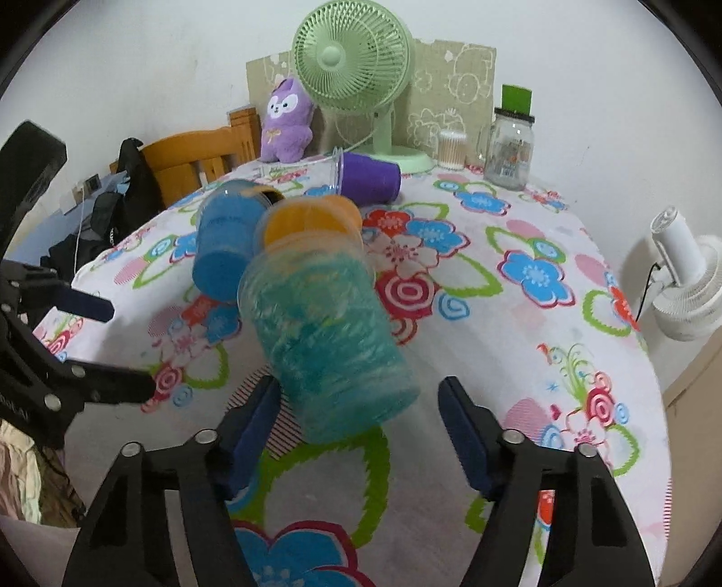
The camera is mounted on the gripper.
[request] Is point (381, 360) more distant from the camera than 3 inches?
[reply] Yes
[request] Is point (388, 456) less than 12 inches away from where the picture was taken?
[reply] Yes
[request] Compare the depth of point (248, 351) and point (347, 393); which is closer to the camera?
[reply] point (347, 393)
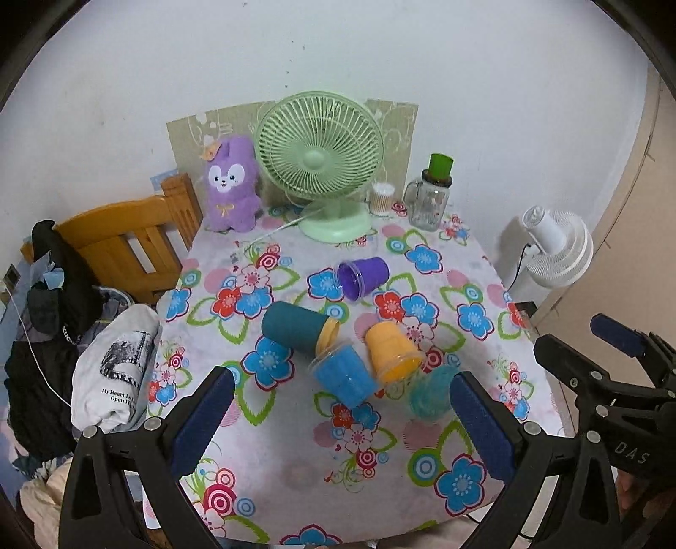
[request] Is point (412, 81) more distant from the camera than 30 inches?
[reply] No
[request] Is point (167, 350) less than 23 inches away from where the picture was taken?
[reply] Yes
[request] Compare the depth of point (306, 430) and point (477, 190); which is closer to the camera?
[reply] point (306, 430)
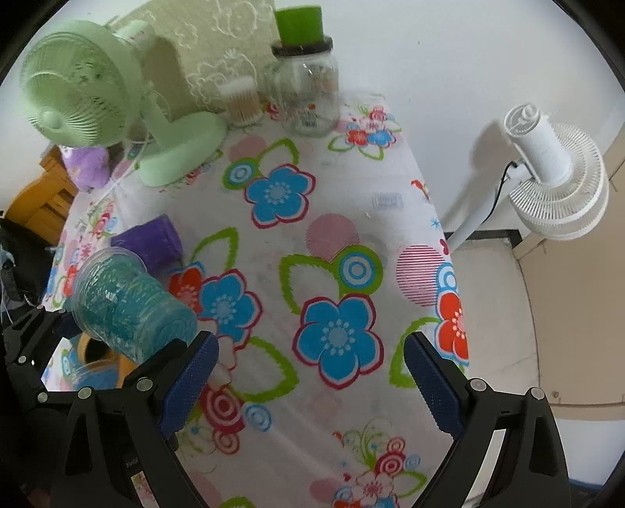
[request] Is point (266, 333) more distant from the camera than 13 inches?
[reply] No
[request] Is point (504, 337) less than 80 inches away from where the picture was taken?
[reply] Yes
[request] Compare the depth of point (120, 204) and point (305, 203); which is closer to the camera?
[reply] point (305, 203)
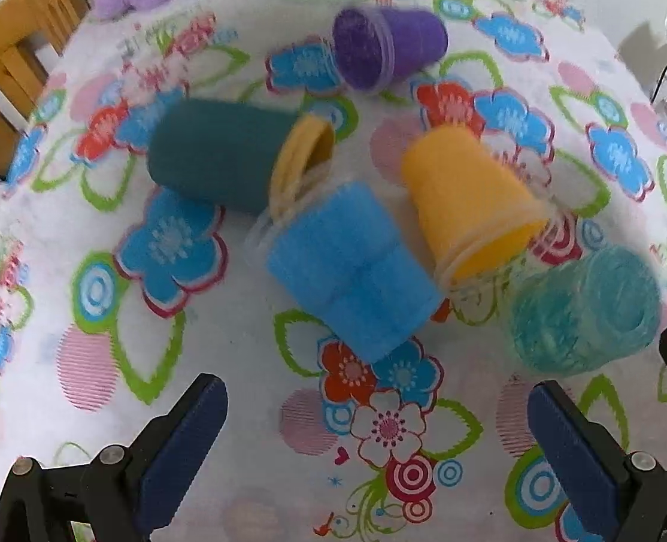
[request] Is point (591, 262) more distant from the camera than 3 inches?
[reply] Yes
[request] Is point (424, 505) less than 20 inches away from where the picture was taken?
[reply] Yes
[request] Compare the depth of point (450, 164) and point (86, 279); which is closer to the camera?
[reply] point (450, 164)
